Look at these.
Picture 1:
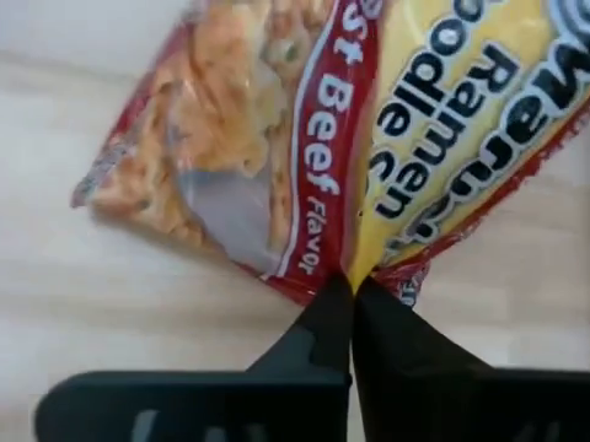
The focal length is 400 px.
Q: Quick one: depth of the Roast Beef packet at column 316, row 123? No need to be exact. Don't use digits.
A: nine centimetres
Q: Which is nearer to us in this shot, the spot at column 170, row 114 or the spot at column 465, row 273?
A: the spot at column 170, row 114
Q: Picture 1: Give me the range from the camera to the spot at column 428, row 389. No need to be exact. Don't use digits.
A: five centimetres
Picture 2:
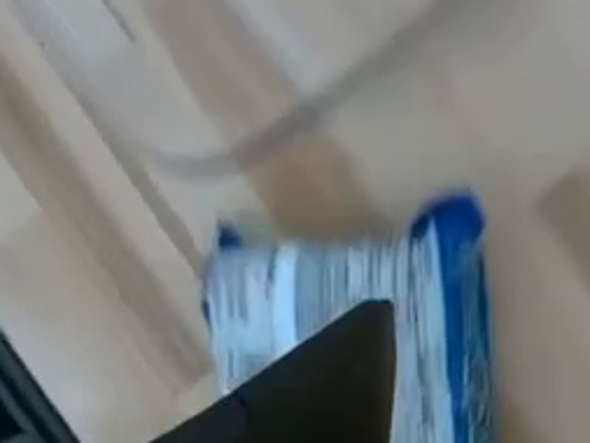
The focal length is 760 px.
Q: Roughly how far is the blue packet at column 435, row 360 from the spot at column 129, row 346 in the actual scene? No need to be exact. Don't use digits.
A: fifteen centimetres
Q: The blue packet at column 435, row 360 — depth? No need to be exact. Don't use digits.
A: twenty-five centimetres
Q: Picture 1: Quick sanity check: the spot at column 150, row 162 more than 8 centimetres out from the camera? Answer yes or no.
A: yes
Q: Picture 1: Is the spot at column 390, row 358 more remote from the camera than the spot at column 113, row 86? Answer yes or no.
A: no
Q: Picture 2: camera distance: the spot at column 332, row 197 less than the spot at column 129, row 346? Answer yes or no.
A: yes
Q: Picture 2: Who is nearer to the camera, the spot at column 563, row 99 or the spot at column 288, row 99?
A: the spot at column 563, row 99
